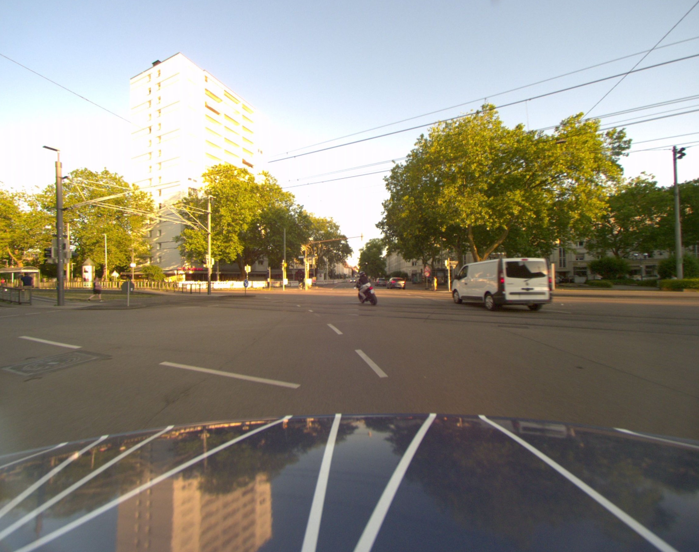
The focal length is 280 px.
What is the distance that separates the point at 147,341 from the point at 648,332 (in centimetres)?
1286

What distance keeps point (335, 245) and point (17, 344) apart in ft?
211

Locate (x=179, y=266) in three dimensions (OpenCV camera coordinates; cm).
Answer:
(-3348, -195, 5344)

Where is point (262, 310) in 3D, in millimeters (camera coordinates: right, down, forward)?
(-3964, 1574, 12512)

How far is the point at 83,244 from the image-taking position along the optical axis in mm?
48205

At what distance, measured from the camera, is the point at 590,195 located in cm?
2463

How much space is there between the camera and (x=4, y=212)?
45.5 meters

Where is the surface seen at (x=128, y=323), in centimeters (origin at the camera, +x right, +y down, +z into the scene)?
(-814, 172, 994)

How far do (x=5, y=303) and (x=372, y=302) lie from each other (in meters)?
22.8

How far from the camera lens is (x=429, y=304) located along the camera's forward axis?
48.0 feet

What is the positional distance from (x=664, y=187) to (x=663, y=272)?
2575 centimetres

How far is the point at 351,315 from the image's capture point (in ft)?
35.7

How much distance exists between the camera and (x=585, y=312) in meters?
11.3

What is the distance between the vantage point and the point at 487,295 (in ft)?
35.8

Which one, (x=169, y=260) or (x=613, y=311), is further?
(x=169, y=260)

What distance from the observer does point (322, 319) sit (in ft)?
32.4

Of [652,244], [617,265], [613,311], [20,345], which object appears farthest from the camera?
[652,244]

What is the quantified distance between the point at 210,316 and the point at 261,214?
3447 cm

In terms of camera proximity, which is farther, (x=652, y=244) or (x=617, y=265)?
(x=652, y=244)

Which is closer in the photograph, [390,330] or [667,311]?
[390,330]

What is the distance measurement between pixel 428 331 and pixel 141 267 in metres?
68.9

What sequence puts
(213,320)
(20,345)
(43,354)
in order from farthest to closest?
1. (213,320)
2. (20,345)
3. (43,354)

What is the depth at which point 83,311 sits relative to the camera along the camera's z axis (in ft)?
42.2
